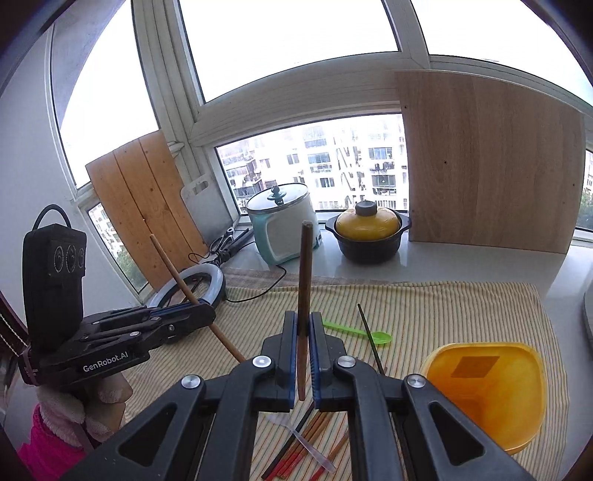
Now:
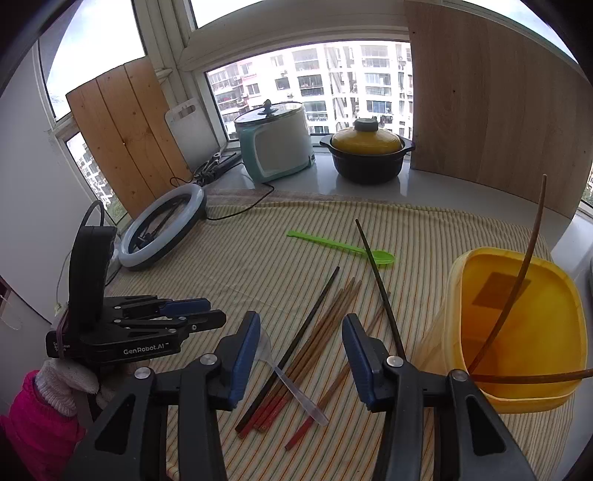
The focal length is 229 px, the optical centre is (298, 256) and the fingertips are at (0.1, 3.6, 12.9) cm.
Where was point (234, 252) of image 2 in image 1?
[254, 333]
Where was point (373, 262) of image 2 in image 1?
[372, 343]
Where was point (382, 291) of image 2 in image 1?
[380, 367]
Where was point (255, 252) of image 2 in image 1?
[273, 334]
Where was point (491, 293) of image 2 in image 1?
[465, 368]
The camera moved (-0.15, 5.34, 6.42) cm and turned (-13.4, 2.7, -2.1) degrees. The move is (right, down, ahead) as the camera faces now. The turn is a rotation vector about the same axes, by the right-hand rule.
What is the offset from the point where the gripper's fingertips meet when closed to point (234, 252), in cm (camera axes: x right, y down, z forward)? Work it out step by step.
In image 1: (254, 333)
Lens distortion: too large to triangulate
Depth by eye ~ 37.0 cm
Right of the camera ~ -10.6 cm
Down from the camera ~ -0.8 cm
From the fingertips = (right, down, depth) - fingertips = (-10.6, -0.8, 37.0) - (0.1, 3.6, 12.9) = (-10.7, -4.4, 24.1) cm
Would the fingertips close on that exact spot? no
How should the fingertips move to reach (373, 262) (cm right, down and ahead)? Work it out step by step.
In image 1: (372, 343)
Lens distortion: too large to triangulate
Depth by eye ~ 29.3 cm
Right of the camera ~ 10.0 cm
Down from the camera ~ 0.8 cm
From the fingertips = (right, down, depth) - fingertips = (10.0, 0.8, 29.3) - (0.1, 3.6, 12.9) = (9.9, -2.8, 16.4) cm
Would the fingertips close on that exact spot? no
